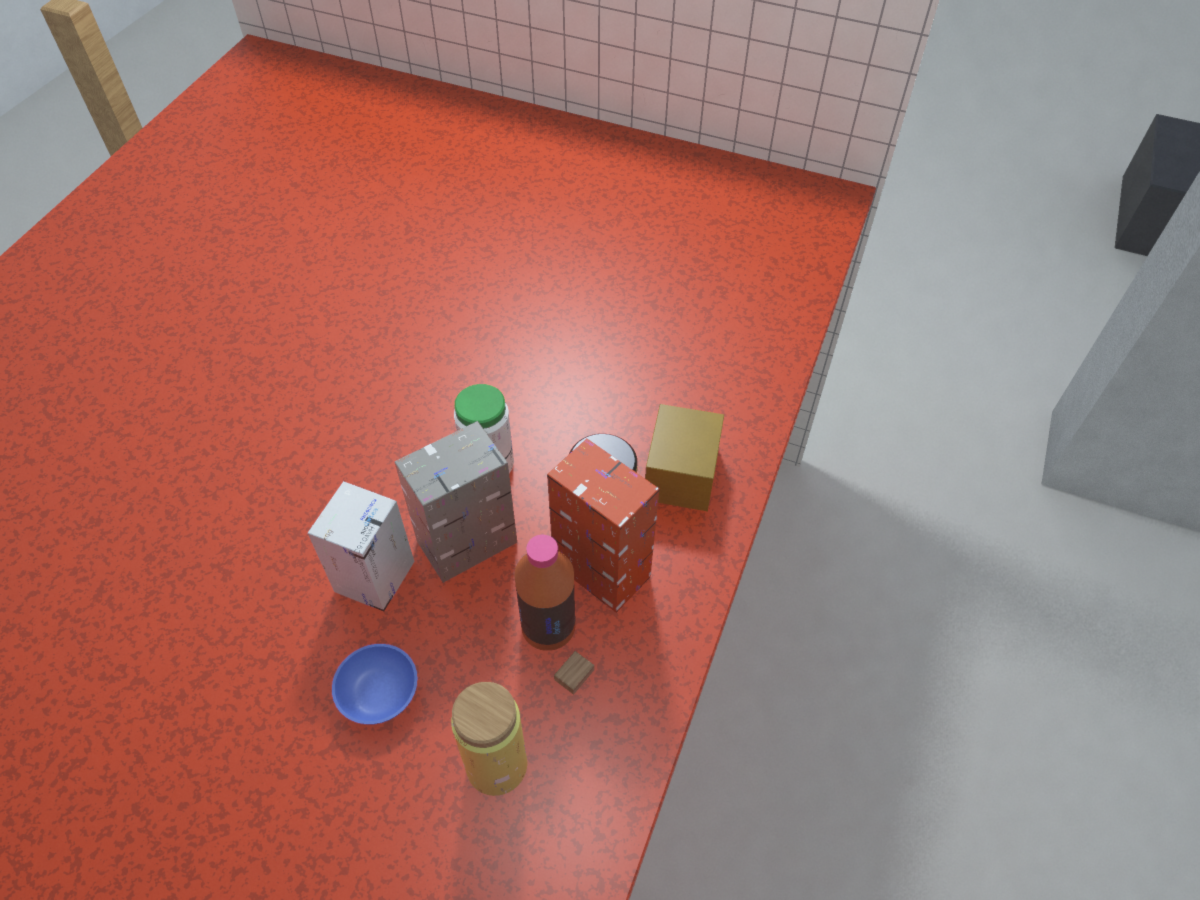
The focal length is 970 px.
<question>The bowl at (374, 684) — depth, in centimeters? Roughly is fine.</question>
<answer>About 102 cm</answer>
<question>The point at (346, 109) closer than the block at (574, 672)?</question>
<answer>No</answer>
<question>I want to know how far the block at (574, 672) is from the box at (684, 456). Give it in centimeters. Roughly is fine.</question>
<answer>About 28 cm</answer>
<question>Camera-wise, the box at (684, 456) or the jar at (489, 738), which is closer?</question>
<answer>The jar</answer>
<question>Measure how far the bowl at (374, 684) and the jar at (489, 738) are from each other. Give it in centimeters. Roughly is fine.</question>
<answer>About 23 cm</answer>
<question>Which is at a greater distance from the camera, the point at (40, 101) or the point at (1005, 680)?</question>
<answer>The point at (40, 101)</answer>
